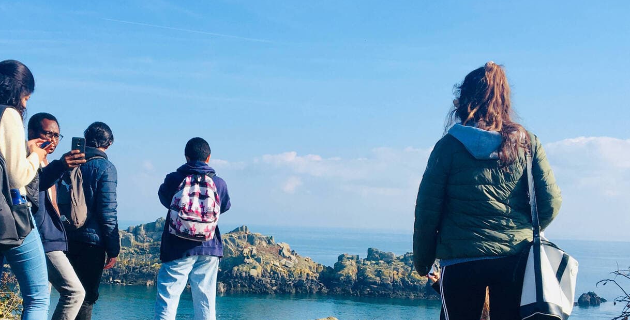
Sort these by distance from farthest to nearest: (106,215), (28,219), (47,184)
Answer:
(106,215) → (47,184) → (28,219)

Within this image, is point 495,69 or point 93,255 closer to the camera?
point 495,69

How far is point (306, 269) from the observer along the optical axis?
31834 mm

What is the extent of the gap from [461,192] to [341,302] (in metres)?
24.8

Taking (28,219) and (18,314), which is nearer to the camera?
(28,219)

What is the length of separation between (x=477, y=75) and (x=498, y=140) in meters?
0.48

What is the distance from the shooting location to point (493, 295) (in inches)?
158

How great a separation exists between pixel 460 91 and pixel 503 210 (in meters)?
0.84

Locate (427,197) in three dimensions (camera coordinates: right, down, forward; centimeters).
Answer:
(67, 22, 403)

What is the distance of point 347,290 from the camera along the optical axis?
30962 millimetres

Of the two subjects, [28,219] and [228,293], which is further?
[228,293]

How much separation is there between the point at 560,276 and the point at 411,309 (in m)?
24.0

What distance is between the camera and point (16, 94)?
393 cm

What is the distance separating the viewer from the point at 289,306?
83.9 ft

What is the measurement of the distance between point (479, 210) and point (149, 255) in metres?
27.1

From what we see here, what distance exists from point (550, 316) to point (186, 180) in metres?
3.10

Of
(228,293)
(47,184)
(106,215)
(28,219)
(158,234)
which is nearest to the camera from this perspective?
(28,219)

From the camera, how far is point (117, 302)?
2069 cm

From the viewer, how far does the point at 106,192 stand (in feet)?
17.9

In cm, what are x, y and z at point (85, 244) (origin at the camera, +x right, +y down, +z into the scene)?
(-199, 74, 550)

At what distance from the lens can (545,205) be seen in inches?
165

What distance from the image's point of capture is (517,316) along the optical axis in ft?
12.9

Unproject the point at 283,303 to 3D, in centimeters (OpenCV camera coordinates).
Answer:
(-127, 575, 2613)
